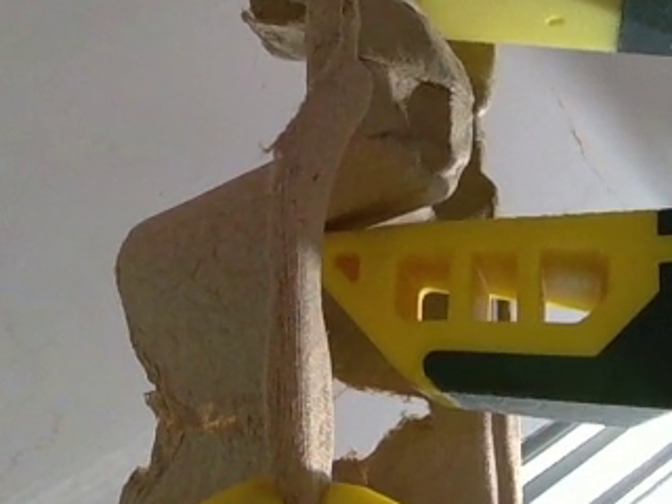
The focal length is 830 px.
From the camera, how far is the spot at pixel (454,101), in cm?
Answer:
14.1 cm
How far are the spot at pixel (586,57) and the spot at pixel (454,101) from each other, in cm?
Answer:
27.6 cm
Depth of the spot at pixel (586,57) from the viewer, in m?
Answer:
0.391 m
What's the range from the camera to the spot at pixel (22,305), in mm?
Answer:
272 mm
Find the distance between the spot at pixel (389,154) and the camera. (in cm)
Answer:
13.2 cm
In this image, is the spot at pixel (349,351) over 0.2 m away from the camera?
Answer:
no
